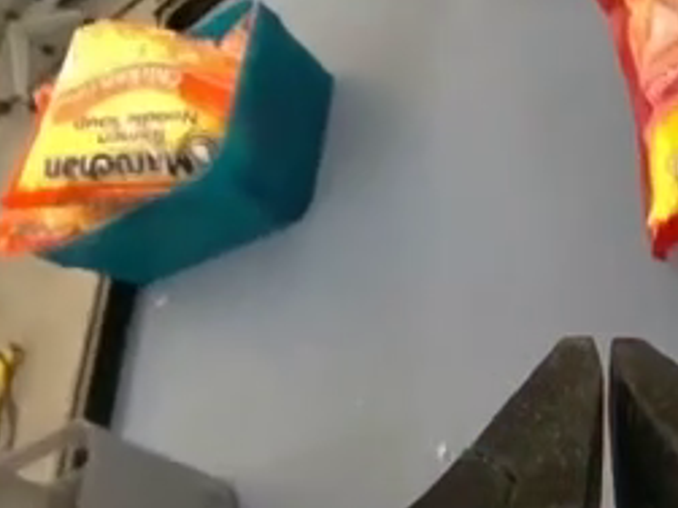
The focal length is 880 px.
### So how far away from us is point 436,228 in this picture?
Its depth is about 0.412 m.

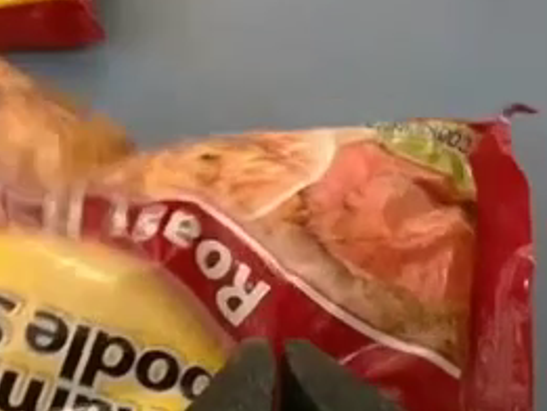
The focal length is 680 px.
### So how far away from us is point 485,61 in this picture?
Its depth is about 0.225 m.

